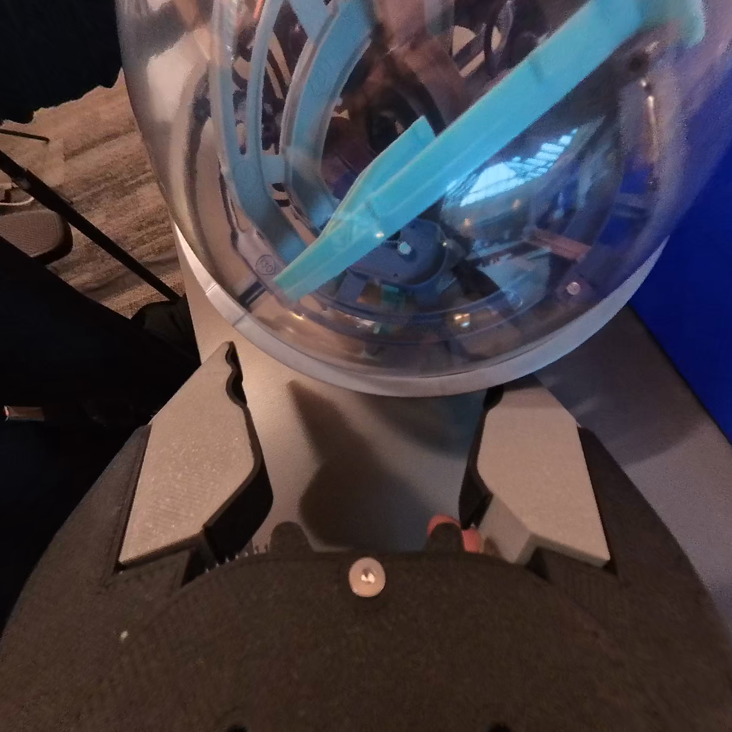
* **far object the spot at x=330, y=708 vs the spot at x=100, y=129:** spot at x=100, y=129
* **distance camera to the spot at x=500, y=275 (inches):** 2.8
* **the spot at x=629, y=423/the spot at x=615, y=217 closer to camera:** spot at x=615, y=217
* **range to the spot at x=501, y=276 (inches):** 2.9
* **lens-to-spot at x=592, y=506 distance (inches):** 2.6
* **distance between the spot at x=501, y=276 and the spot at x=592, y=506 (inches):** 2.1
